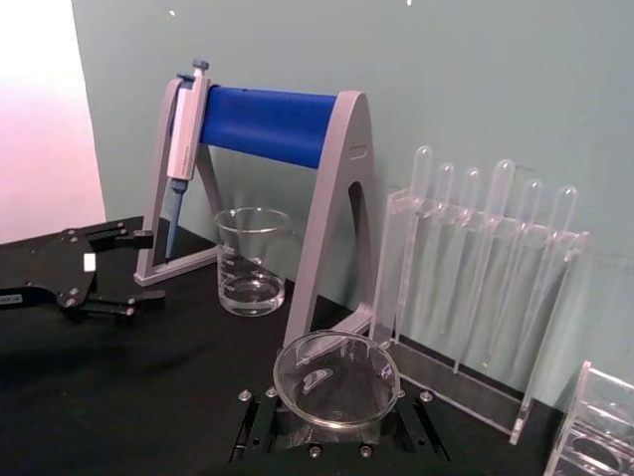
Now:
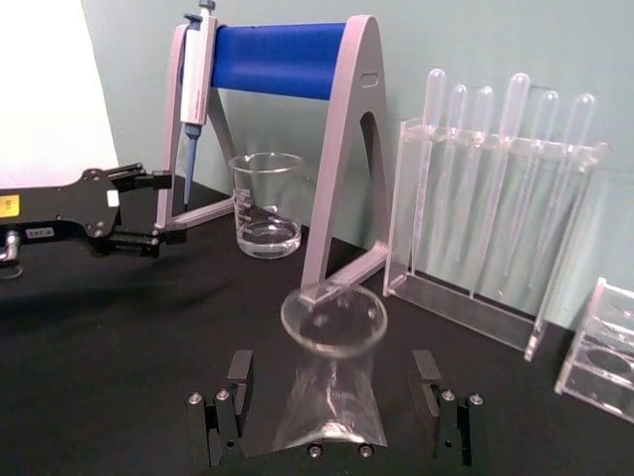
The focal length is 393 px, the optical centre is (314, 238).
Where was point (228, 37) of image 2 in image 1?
[220, 97]
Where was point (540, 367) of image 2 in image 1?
[527, 453]
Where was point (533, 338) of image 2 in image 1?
[520, 419]
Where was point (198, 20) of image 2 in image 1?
[191, 80]
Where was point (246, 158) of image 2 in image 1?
[232, 213]
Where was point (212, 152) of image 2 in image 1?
[198, 200]
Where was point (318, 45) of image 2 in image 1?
[309, 114]
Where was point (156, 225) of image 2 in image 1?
[136, 276]
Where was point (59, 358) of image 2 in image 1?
[14, 433]
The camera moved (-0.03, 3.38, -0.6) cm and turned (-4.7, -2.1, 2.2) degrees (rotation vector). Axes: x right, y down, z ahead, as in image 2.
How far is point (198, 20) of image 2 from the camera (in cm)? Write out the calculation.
Same point in image 1: (191, 80)
Lens distortion: small
With the camera's turn undone = (191, 80) rotated by (4.7, 2.1, -2.2) degrees = (196, 48)
Disparity in y = 48 - 20 = 28 px
Pixels from centre = 48 - 238 = -190 px
Depth = (focal length * move down - pixels from centre * move ahead) / disparity = (393 * 3.38 - (-190) * (-0.6)) / 28 = (1328.34 - 114) / 28 = 1214.34 / 28 = 43.4 cm
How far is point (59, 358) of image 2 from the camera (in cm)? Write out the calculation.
Same point in image 1: (14, 433)
Lens distortion: small
With the camera's turn undone = (14, 433) rotated by (4.7, 2.1, -2.2) degrees = (53, 400)
Disparity in y = 400 - 358 = 42 px
Pixels from centre = 400 - 238 = 162 px
Depth = (focal length * move down - pixels from centre * move ahead) / disparity = (393 * 3.38 - 162 * (-0.6)) / 42 = (1328.34 - (-97.2)) / 42 = 1425.54 / 42 = 33.9 cm
